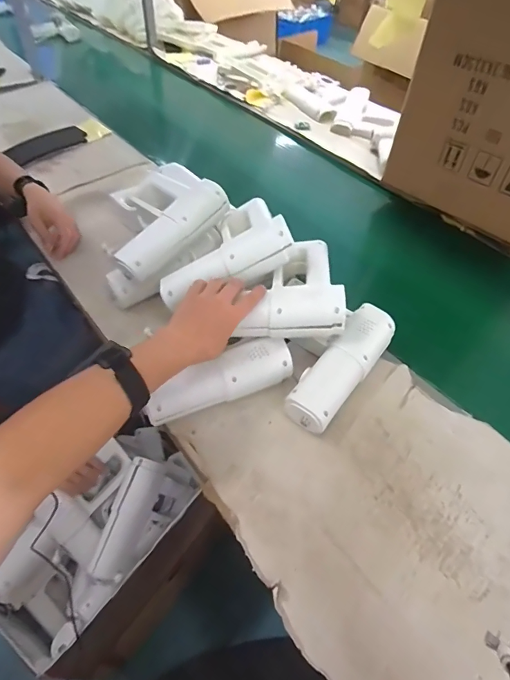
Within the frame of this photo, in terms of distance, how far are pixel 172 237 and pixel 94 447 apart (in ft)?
1.174

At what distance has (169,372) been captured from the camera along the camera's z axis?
0.467m

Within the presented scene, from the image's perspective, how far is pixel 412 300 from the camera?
1.026m

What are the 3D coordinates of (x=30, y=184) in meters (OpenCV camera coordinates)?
(-0.440, -0.305, 0.808)

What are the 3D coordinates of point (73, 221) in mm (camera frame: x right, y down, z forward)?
(-361, -236, 819)

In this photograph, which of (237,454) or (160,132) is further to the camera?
(160,132)

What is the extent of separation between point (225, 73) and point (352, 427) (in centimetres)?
136.5

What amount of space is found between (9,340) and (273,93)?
104.9 centimetres

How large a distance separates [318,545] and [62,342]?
822mm

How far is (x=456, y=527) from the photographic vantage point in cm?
48.6

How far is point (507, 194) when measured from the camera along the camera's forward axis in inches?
29.00

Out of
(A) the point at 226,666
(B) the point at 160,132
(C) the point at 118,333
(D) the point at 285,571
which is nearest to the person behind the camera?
(D) the point at 285,571

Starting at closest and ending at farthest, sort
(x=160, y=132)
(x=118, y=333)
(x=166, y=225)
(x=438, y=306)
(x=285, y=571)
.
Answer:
1. (x=285, y=571)
2. (x=166, y=225)
3. (x=118, y=333)
4. (x=438, y=306)
5. (x=160, y=132)

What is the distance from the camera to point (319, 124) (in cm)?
119.1

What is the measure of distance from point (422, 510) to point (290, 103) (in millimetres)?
1199

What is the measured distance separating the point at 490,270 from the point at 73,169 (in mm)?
1031

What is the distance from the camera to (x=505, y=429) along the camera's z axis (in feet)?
3.568

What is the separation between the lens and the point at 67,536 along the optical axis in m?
0.751

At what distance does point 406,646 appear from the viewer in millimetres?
420

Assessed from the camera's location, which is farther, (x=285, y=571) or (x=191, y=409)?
(x=191, y=409)

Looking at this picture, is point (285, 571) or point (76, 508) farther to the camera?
point (76, 508)

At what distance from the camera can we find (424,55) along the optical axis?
74.7cm

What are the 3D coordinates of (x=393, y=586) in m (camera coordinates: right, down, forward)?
(0.150, 0.268, 0.448)
